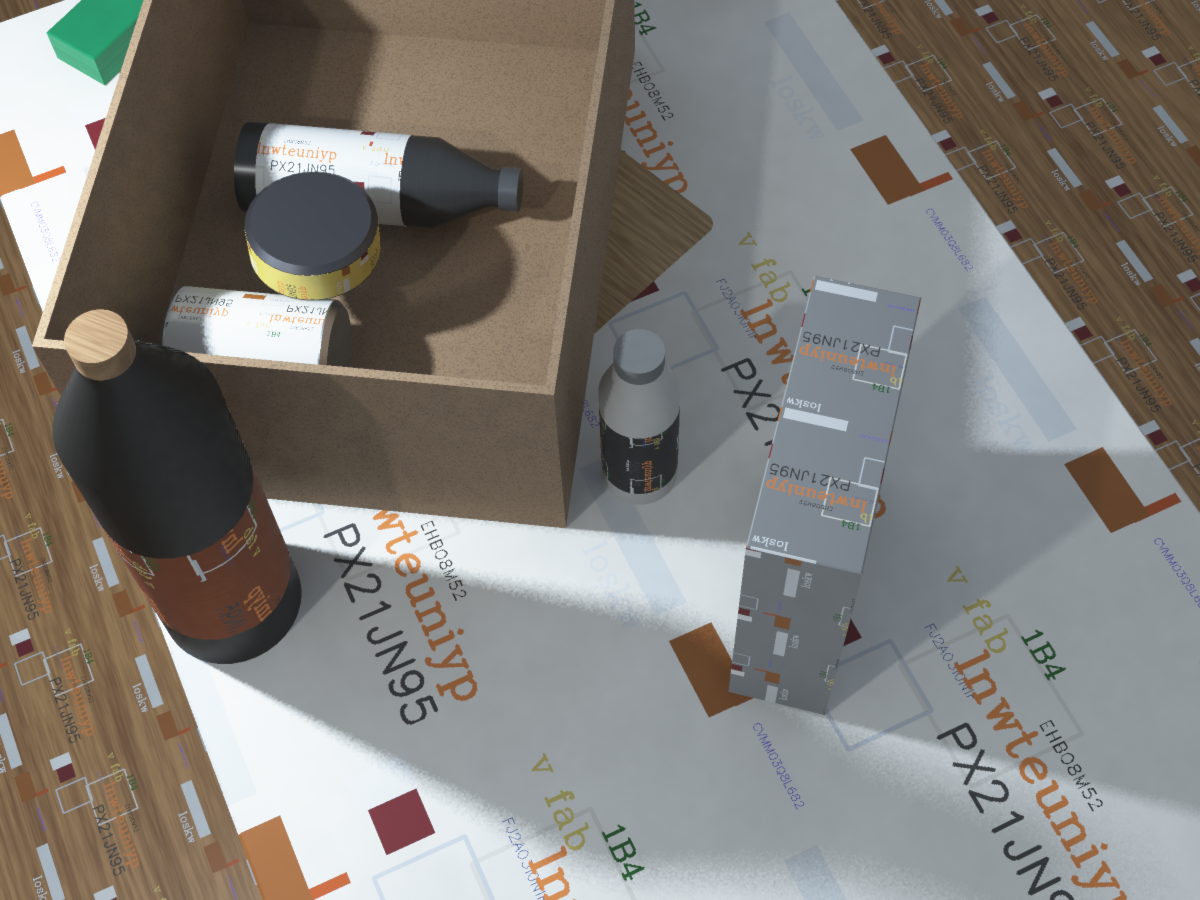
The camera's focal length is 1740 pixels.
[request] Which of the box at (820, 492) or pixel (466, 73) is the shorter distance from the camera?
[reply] box at (820, 492)
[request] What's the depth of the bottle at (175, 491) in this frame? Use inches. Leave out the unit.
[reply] 34.9
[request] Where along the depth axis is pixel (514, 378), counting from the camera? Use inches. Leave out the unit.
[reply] 46.1
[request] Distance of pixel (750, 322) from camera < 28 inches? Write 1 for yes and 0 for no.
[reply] 0
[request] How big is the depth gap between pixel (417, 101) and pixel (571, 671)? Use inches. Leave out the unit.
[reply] 8.4
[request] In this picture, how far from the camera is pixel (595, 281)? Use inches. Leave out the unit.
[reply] 45.7
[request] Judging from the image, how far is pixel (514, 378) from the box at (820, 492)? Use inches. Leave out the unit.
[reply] 13.0
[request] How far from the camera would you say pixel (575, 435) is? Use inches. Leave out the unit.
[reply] 44.2
